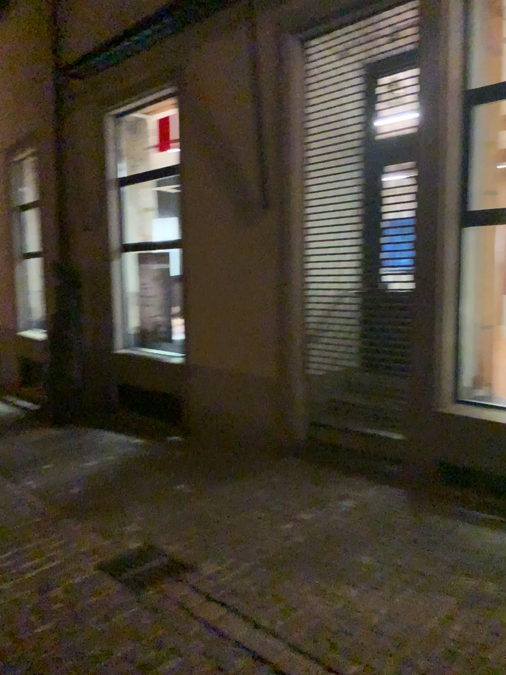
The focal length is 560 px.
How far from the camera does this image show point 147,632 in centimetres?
270

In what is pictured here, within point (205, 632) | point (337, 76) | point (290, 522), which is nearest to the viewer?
point (205, 632)

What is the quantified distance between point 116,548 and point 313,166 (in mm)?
3386

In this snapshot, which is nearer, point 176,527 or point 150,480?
point 176,527

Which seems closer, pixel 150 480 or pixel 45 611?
pixel 45 611

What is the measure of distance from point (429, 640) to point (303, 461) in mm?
2479

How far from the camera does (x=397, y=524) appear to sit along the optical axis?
3670 millimetres

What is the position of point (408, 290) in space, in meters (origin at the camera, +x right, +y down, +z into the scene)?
(1.24, -0.32, 4.44)

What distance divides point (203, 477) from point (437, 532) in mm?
2023

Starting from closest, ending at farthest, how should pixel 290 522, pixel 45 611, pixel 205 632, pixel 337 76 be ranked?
1. pixel 205 632
2. pixel 45 611
3. pixel 290 522
4. pixel 337 76

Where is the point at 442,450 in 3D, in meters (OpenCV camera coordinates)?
(1.44, 0.91, 4.24)

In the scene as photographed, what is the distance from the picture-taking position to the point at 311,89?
15.7 feet

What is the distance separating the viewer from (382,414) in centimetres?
470

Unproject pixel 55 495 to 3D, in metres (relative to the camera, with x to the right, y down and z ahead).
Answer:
(-1.59, 1.34, 4.55)

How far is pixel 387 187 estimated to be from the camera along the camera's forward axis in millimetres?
4508

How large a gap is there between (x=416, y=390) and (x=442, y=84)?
2.32m

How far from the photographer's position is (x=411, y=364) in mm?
4355

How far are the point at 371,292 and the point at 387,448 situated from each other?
1285 mm

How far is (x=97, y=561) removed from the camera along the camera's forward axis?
3.47 metres

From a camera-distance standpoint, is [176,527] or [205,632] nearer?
[205,632]

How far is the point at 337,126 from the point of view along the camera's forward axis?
4.62 meters

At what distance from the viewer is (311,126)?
4.83 metres

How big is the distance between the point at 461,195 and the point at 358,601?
2797mm
